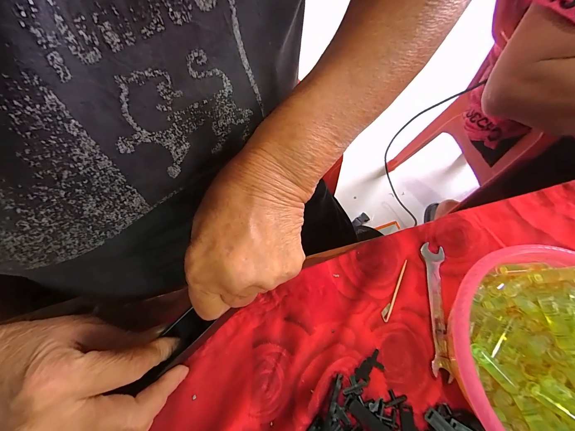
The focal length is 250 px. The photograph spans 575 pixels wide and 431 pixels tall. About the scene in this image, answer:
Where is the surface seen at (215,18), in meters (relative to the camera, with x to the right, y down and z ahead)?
(-0.037, -0.101, 0.129)

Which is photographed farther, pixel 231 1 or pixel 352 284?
pixel 352 284

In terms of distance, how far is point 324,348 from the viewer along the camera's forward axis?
0.22 meters

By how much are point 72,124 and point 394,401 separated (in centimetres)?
28.1

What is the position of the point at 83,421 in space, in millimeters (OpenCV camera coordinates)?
(-118, 119, 146)

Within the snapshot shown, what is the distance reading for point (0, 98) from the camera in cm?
9.3

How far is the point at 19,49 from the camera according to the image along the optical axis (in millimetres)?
87

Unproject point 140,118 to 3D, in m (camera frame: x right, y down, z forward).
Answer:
(-0.079, -0.052, 0.135)

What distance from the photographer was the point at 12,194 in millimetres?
116

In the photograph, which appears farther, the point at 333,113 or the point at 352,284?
the point at 352,284

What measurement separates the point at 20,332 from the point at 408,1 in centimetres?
32.1

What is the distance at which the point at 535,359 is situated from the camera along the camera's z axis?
0.19m

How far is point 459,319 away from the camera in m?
0.19

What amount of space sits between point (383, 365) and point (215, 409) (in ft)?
0.46

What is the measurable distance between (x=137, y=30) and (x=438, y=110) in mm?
765

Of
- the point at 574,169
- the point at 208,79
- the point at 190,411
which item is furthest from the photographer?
the point at 574,169

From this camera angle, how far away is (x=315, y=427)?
196 millimetres

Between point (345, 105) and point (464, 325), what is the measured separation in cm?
17.8

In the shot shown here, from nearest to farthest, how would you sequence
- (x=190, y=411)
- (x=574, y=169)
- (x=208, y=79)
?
(x=208, y=79) < (x=190, y=411) < (x=574, y=169)

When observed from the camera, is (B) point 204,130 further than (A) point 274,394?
No

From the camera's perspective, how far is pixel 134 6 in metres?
0.11

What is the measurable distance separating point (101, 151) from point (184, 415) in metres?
0.20

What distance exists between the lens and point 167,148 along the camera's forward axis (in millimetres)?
156
